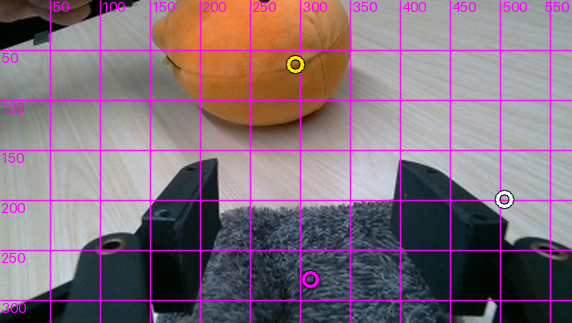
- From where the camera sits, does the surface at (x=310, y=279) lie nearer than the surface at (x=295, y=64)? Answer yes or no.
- yes
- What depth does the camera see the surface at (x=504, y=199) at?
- 18.9cm
